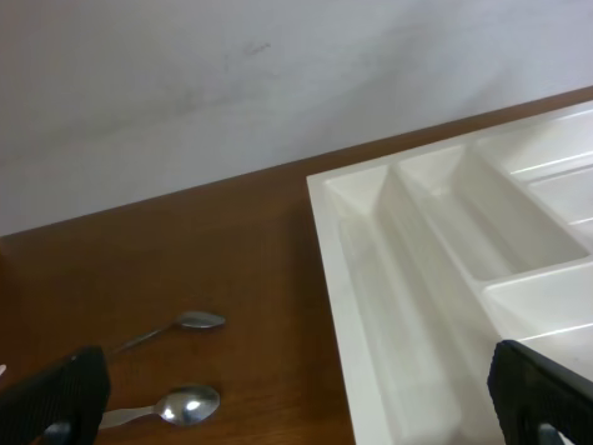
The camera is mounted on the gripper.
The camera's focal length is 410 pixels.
The white container at (509, 233) vs. the spoon at (189, 405) — which is nearer the gripper?
The spoon
